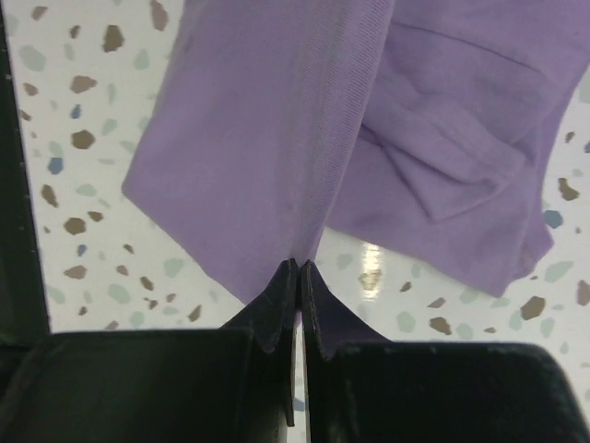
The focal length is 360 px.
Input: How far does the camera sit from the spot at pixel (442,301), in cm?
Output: The spot at pixel (442,301) sits about 28.4 centimetres away.
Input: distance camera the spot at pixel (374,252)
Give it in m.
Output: Its depth is about 0.279 metres.
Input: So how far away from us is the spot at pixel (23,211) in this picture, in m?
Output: Maybe 0.293 metres.
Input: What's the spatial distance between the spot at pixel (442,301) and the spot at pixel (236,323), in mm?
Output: Close to 238 millimetres.
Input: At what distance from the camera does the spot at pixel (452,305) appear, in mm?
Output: Its depth is about 284 millimetres.
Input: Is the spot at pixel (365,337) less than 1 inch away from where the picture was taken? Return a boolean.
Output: false
